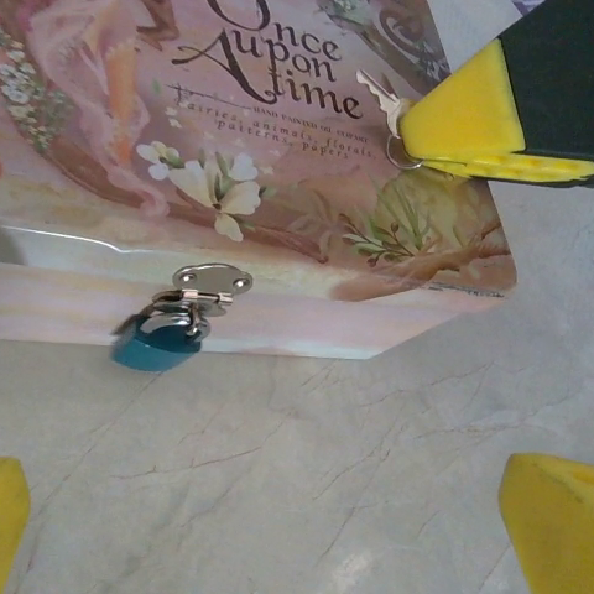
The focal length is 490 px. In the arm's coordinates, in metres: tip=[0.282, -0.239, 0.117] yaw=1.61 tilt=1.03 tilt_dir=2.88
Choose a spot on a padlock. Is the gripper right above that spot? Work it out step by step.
Padlock: at (154, 343)
Spot straight below the gripper: (139, 520)
Offset right in the image ~ -0.010 m, ignoring height (the point only appears right of the landing spot because of the viewpoint)
Offset up in the image ~ 0.051 m
Image right, in the arm's axes = (cos(yaw), sin(yaw)) = (cos(1.61), sin(1.61)) = (-0.039, 0.999)
Image up, in the arm's axes = (-sin(yaw), cos(yaw)) = (-0.999, -0.039)
Move = offset right * image right + offset up * image up = -0.010 * (-0.039, 0.999) + 0.051 * (-0.999, -0.039) = (-0.051, -0.012) m
Goal = tip + move = (0.282, -0.239) + (-0.051, -0.012) = (0.231, -0.251) m
Distance to move = sqrt((-0.051)**2 + (-0.012)**2) = 0.052 m
Lined up (within 0.02 m)? 0.052 >= 0.02, so no
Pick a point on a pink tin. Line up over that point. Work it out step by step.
Pink tin: at (56, 124)
Spot straight below the gripper: (139, 520)
Offset right in the image ~ -0.052 m
Offset up in the image ~ 0.085 m
Image right, in the arm's axes = (cos(yaw), sin(yaw)) = (cos(1.61), sin(1.61)) = (-0.039, 0.999)
Image up, in the arm's axes = (-sin(yaw), cos(yaw)) = (-0.999, -0.039)
Move = offset right * image right + offset up * image up = -0.052 * (-0.039, 0.999) + 0.085 * (-0.999, -0.039) = (-0.083, -0.055) m
Goal = tip + move = (0.282, -0.239) + (-0.083, -0.055) = (0.199, -0.294) m
Distance to move = sqrt((-0.083)**2 + (-0.055)**2) = 0.100 m
Already lined up (within 0.02 m)? 0.100 >= 0.02, so no
